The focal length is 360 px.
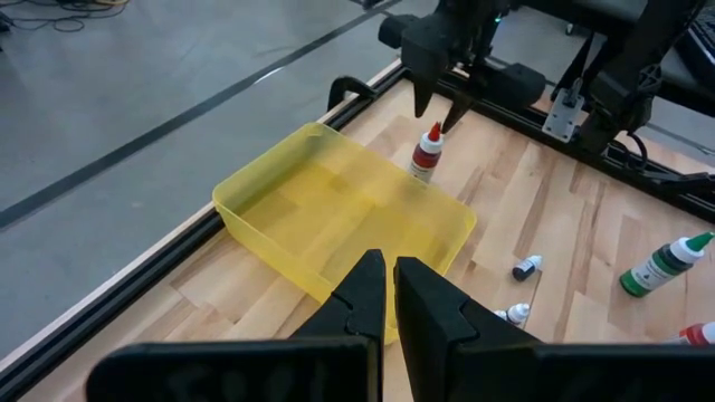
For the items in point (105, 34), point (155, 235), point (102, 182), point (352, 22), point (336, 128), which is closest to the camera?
point (336, 128)

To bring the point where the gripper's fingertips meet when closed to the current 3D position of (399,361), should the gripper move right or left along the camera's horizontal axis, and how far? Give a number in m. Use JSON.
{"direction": "right", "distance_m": 0.030}

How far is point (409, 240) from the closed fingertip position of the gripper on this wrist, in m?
0.37

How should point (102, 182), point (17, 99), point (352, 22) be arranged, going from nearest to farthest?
point (102, 182) → point (17, 99) → point (352, 22)

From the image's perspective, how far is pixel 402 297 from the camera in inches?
3.55

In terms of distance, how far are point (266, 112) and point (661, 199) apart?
1754mm

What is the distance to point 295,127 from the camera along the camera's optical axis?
1.90 meters

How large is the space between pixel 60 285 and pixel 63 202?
38.4cm

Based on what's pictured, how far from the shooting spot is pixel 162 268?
386 millimetres

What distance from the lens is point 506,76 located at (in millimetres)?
356

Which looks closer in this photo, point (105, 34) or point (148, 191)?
point (148, 191)

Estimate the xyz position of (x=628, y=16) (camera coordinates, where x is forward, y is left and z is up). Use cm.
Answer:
(76.9, -57.5, 40.5)

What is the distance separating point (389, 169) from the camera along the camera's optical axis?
0.47 metres

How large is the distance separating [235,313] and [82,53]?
96.55 inches

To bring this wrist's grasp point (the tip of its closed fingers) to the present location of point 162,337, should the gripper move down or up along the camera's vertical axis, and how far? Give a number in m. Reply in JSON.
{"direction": "down", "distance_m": 0.111}

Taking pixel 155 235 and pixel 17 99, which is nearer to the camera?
pixel 155 235

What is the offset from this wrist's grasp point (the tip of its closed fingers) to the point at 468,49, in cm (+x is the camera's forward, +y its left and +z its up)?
(24.7, -9.7, 17.3)

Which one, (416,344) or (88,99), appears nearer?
(416,344)

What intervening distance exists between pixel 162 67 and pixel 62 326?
215.9cm

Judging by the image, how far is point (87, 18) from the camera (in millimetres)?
2304

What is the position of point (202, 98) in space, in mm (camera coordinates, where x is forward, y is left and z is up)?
(1944, 852, 571)

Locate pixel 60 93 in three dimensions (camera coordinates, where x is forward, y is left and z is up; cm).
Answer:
(181.8, 152.3, 56.6)

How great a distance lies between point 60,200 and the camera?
55.69 inches

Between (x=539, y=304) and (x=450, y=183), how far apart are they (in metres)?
0.21

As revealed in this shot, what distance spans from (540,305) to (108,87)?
7.431ft

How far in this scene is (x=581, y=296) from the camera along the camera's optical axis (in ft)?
1.50

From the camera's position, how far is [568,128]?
0.65 meters
